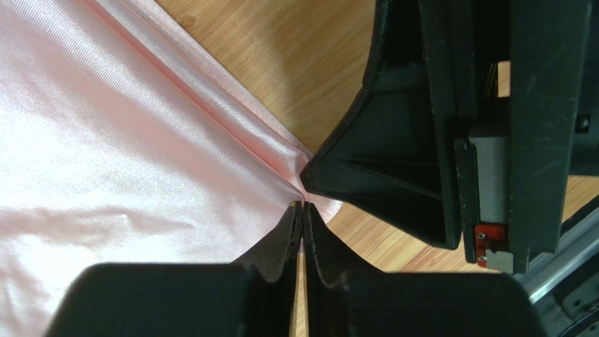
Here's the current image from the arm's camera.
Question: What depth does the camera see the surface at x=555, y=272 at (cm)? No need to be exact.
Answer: About 24 cm

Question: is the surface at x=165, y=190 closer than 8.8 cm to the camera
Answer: No

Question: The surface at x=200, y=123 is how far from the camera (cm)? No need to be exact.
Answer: About 15 cm

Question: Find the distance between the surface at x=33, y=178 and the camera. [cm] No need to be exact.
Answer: About 14 cm

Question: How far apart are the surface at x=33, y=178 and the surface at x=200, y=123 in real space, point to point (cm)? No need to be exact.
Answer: About 8 cm

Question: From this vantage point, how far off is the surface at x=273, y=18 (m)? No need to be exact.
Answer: About 0.14 m

